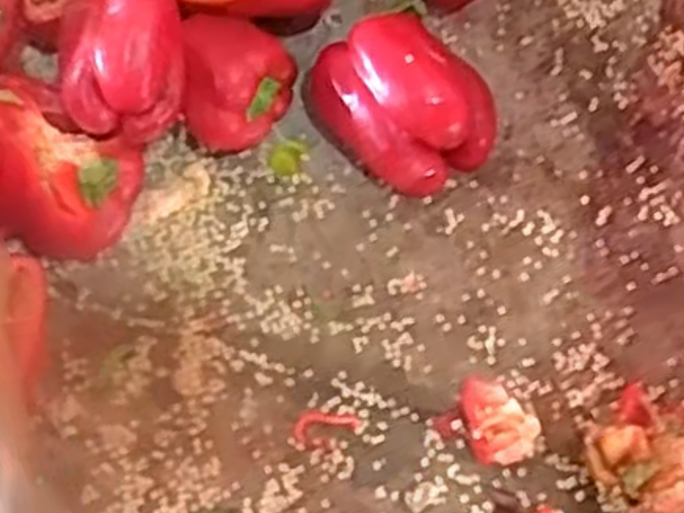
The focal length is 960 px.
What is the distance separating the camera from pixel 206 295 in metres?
0.541

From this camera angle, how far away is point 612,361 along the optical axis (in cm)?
51.9

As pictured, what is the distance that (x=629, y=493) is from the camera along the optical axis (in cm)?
49.0

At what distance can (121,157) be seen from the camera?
0.542 m

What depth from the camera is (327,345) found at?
1.732 feet

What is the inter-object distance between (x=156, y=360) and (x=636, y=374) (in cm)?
26.0

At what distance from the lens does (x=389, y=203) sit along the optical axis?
1.793 ft

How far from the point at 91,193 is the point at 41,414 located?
4.79 inches

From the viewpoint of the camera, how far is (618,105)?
0.555 meters

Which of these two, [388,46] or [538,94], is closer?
[388,46]

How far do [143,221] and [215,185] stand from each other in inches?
1.78

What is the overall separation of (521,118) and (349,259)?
0.131 m

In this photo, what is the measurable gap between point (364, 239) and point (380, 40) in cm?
11.2

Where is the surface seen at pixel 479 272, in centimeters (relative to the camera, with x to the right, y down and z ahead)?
(7.6, 0.9, 53.3)

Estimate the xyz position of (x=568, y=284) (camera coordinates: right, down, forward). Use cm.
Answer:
(12.6, 1.6, 53.1)

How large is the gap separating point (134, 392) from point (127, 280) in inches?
2.48

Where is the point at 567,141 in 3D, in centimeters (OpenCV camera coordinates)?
(13.0, -6.6, 54.8)

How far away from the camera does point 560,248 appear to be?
1.763ft

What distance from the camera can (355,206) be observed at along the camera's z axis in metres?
0.548
